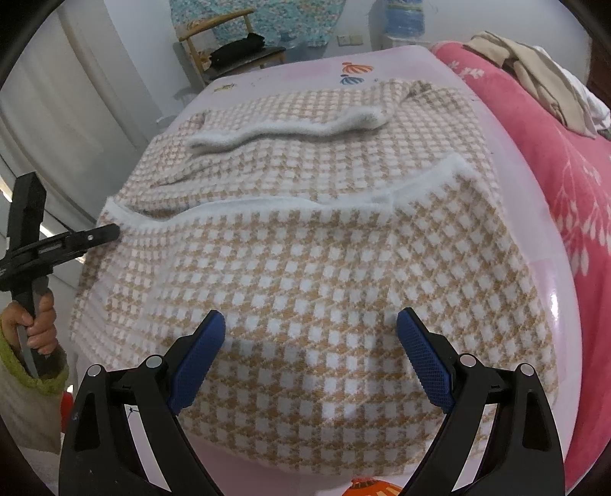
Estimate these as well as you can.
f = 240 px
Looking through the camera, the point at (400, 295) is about 13 cm away.
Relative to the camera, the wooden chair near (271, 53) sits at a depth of 82 cm.
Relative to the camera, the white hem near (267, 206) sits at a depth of 15 cm.
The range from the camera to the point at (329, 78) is 34 cm.
